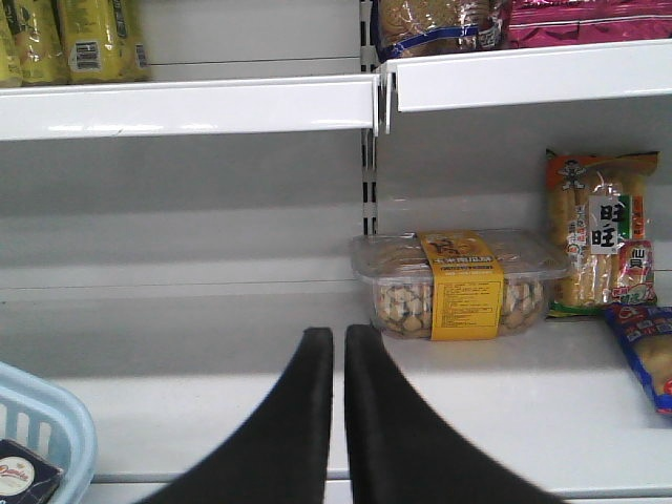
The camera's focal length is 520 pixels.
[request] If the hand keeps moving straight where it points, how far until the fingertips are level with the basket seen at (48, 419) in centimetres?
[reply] 19.5
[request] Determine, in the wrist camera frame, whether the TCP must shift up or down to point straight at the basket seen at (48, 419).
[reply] down
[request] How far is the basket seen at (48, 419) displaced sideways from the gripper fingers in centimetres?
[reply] left 19.8
